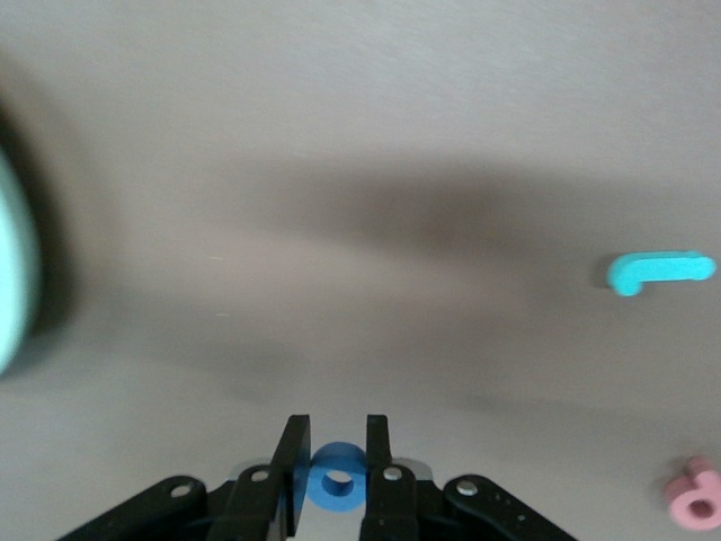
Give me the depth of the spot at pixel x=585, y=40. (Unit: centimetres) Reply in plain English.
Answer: It's roughly 14.8 cm from the lens.
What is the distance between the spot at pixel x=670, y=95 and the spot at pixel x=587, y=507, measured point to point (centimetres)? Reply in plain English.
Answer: About 19.0 cm apart.
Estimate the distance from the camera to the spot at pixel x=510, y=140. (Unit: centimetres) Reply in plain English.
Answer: Depth: 16.3 cm.
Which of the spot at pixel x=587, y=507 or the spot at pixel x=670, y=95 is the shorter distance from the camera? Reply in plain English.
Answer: It looks like the spot at pixel x=670, y=95 is nearer.
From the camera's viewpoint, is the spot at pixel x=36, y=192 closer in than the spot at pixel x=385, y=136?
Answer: no
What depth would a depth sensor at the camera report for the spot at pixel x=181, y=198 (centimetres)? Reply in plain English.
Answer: Somewhere near 19.2 cm.
